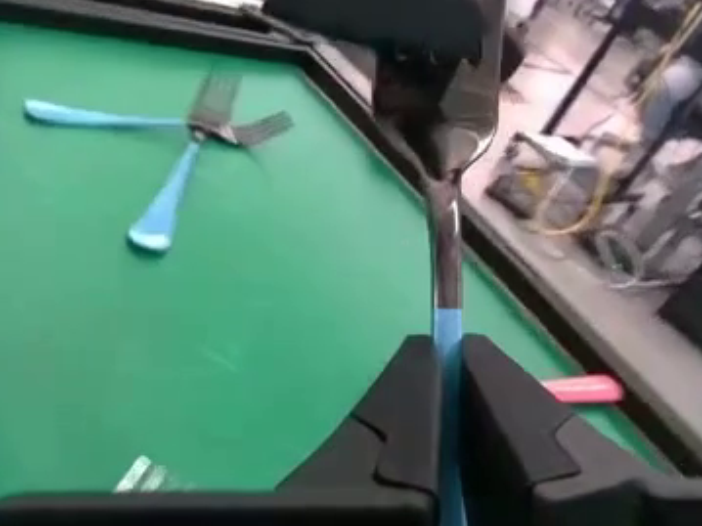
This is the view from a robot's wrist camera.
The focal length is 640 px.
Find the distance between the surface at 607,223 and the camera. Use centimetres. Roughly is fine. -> Looks like 292 cm.
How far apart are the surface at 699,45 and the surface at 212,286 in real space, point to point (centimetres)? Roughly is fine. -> They're about 301 cm apart.
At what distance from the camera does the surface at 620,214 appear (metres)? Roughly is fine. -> Approximately 3.07 m.
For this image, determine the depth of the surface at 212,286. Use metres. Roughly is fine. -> 0.33 m from the camera.
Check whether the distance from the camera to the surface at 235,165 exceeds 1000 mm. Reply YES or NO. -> NO
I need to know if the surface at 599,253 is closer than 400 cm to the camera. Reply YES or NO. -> YES
